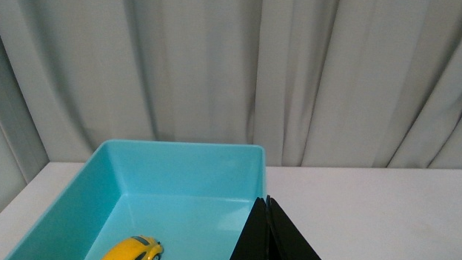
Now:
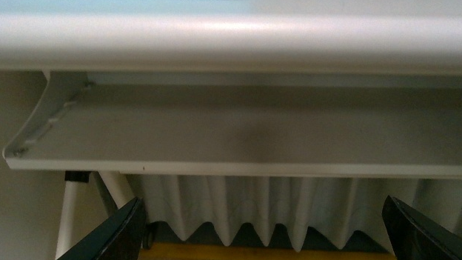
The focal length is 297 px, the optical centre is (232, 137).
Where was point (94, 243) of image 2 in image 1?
on the gripper
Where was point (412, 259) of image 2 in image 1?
on the gripper
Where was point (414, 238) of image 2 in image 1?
on the gripper
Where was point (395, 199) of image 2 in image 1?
on the gripper
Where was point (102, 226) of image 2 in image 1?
on the gripper
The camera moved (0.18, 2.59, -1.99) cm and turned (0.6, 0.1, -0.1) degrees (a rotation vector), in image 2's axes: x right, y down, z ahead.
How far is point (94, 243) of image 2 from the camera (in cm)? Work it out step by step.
Same point in image 1: it moves with the camera, so can't triangulate
Estimated depth ≈ 7.5 cm
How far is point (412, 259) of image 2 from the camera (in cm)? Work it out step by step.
Same point in image 1: it moves with the camera, so can't triangulate
Estimated depth ≈ 8.5 cm
